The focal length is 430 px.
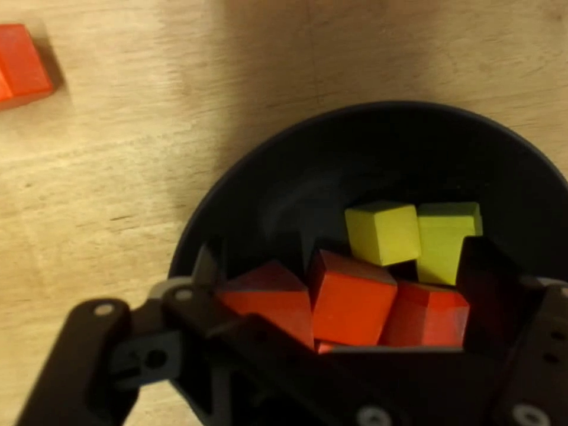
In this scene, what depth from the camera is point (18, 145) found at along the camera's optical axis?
0.208m

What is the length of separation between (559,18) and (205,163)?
0.596 feet

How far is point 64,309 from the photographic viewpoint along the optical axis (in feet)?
0.763

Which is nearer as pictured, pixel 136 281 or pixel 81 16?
pixel 81 16

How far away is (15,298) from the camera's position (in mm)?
229

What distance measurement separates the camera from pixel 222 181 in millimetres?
152

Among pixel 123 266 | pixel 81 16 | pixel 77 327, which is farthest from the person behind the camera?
pixel 123 266

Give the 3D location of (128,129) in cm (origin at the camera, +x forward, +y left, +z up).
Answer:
(21.0, 7.6, 4.1)

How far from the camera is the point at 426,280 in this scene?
0.694 ft

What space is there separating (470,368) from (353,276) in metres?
0.101

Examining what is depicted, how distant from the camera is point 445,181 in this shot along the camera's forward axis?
0.690ft

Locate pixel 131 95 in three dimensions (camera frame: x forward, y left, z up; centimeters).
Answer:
(20.6, 7.3, 5.6)

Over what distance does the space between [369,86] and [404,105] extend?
6.8cm

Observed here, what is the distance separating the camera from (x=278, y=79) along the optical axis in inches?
8.21

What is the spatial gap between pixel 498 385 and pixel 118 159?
0.624 feet

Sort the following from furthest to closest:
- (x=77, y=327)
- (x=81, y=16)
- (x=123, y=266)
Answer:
(x=123, y=266)
(x=81, y=16)
(x=77, y=327)

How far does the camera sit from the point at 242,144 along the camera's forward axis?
216 millimetres

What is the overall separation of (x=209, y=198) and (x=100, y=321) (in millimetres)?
65

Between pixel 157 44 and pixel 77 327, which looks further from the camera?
pixel 157 44

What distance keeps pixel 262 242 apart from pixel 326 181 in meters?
0.045

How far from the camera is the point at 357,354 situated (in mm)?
95

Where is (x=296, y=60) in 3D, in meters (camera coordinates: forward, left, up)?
(0.207, -0.006, 0.072)
